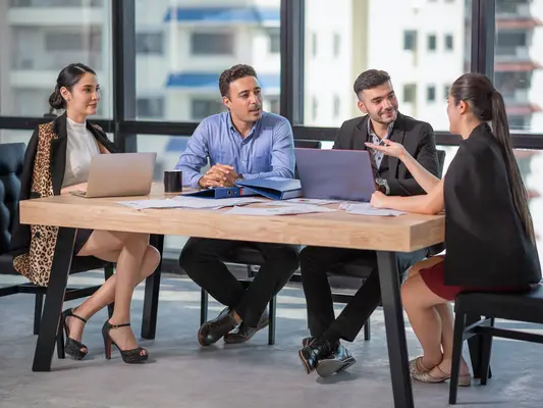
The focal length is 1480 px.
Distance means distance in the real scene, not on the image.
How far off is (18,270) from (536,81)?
295 centimetres

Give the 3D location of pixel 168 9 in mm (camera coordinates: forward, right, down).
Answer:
(8815, -612, -1154)

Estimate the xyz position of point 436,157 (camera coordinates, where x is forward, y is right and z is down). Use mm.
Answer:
(5993, 667, -187)

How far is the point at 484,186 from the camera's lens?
4.86 meters

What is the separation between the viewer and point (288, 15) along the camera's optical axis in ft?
26.5

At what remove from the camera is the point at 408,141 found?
5928 mm

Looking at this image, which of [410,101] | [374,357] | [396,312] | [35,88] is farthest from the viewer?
[35,88]

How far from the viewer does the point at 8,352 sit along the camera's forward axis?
20.2 ft

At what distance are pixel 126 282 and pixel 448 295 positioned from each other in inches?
56.5

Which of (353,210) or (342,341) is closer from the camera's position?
(353,210)

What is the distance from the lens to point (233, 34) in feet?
28.2

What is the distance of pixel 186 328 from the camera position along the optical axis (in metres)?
6.75

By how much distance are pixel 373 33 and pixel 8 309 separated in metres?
2.44

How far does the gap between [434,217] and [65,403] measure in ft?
4.73

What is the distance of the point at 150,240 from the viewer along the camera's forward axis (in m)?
6.58

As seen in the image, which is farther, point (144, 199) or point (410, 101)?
point (410, 101)

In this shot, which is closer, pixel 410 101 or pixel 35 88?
pixel 410 101

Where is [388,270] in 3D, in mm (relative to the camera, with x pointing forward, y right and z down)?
(4805, 380, 216)

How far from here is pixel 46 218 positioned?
214 inches

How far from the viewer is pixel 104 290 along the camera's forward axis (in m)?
5.99

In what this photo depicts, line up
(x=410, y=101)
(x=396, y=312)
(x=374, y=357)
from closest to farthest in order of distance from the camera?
(x=396, y=312) < (x=374, y=357) < (x=410, y=101)

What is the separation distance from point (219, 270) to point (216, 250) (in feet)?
0.29

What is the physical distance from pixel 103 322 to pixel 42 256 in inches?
40.4
